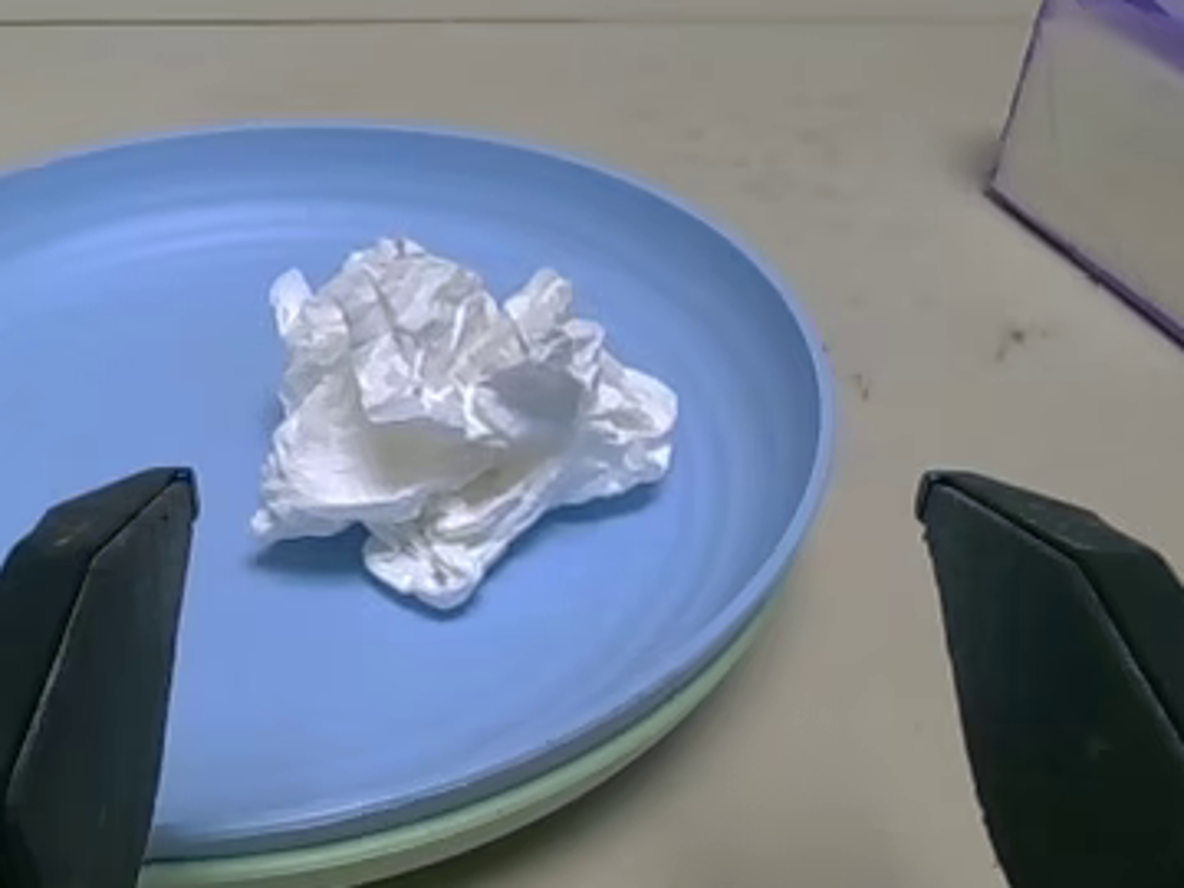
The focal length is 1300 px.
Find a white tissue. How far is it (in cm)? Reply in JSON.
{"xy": [455, 416], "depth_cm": 18.3}
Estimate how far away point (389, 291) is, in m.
0.191
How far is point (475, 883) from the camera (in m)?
0.168
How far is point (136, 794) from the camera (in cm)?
10.4
